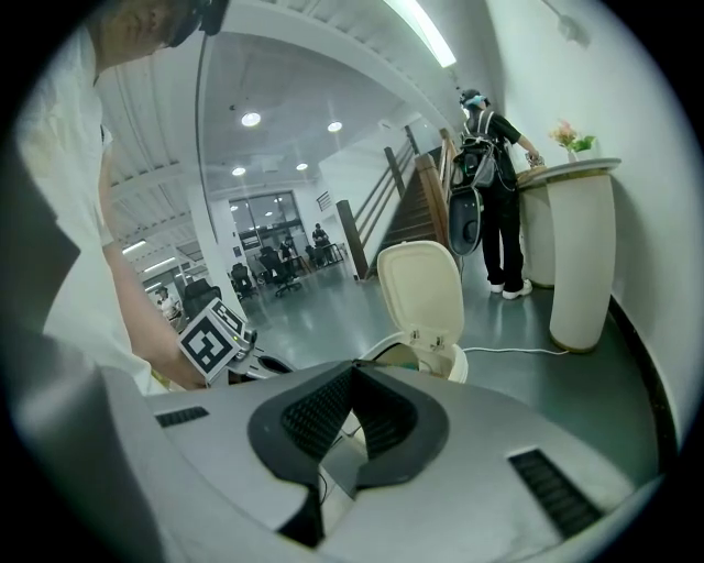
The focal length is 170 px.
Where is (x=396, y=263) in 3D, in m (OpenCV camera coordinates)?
(0.103, -0.035, 0.369)

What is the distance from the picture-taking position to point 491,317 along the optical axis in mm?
880

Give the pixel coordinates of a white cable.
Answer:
(516,350)

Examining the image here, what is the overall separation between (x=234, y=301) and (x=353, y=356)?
7.095ft

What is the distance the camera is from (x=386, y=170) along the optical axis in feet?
11.620

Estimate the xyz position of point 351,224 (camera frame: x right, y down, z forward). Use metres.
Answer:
(0.001, -0.874, 2.626)

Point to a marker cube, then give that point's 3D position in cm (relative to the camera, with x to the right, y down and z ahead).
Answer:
(211, 340), at (-15.9, 7.1, 15.0)

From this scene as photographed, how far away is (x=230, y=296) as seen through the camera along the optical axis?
7.270 feet

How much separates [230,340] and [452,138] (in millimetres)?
4646

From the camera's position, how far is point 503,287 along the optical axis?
40.90 inches

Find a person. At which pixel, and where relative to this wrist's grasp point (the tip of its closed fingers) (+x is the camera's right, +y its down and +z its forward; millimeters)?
[493, 189], offset (919, -625, 691)

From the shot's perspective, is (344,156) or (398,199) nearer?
(344,156)

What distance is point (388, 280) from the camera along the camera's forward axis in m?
0.403

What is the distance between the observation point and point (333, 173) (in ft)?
8.588

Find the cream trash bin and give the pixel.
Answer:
[449, 364]

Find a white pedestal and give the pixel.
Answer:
[579, 258]

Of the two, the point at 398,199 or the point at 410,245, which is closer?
the point at 410,245

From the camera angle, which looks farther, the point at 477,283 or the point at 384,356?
the point at 477,283

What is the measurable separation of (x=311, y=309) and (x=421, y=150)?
21.475 ft

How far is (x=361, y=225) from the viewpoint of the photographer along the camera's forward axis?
2876 millimetres

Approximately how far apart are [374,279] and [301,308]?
1.244 m

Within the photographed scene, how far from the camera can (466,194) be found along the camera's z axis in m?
0.930
